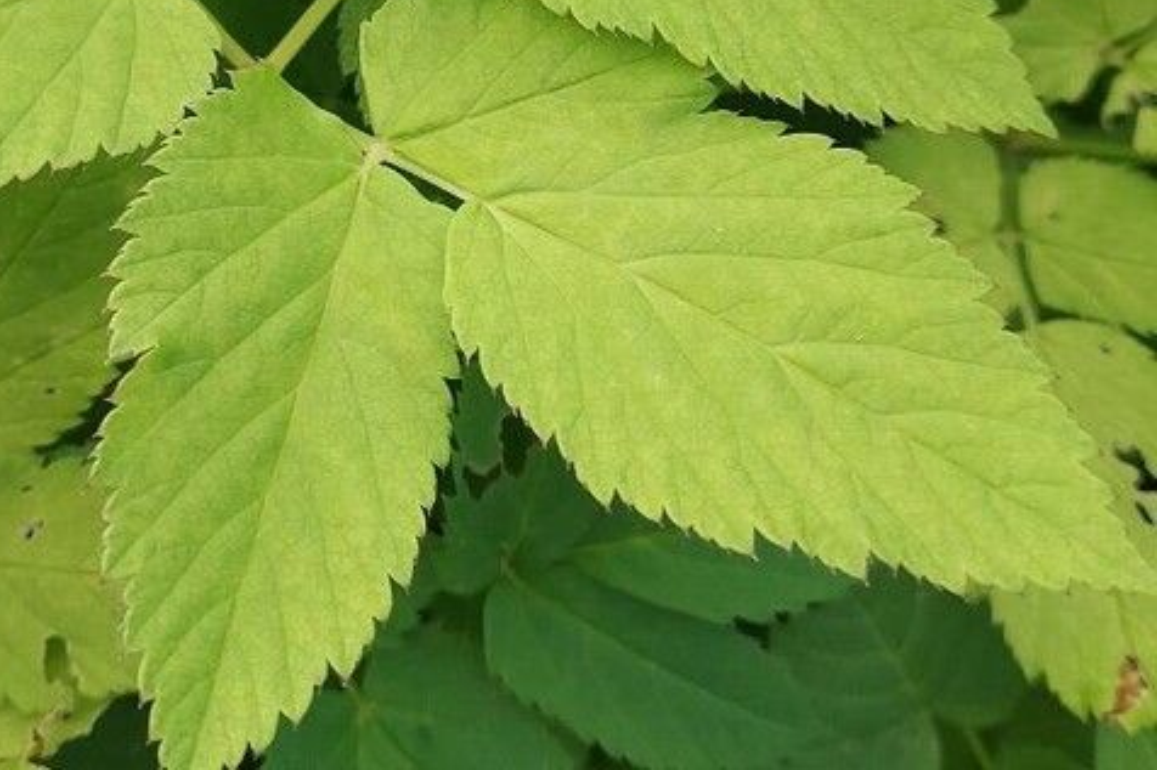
Query: Could you estimate how far the light green leaflet near (727, 314) is from the camera? (Unit: cm)
Result: about 21.1 centimeters
Query: Give me the range from the camera to the spot at (161, 455). (Unit: cm)
Result: about 20.3 centimeters
Query: Distance of the spot at (1148, 151) from the lens? (Unit: cm)
Result: about 27.6 centimeters
Query: Find the distance between the spot at (625, 387) and the camera. (Unit: cm)
Result: about 21.0 centimeters
Query: Find the distance between the spot at (373, 338) and the camera. (Unit: cm)
Result: about 21.1 centimeters
Query: How much distance lies between the spot at (373, 338) and the light green leaflet near (727, 314), point to point? (Unit: cm)
Result: about 3.2 centimeters
Query: The spot at (625, 387) is how far from the spot at (161, 455)? (Unit: cm)
Result: about 4.2 centimeters
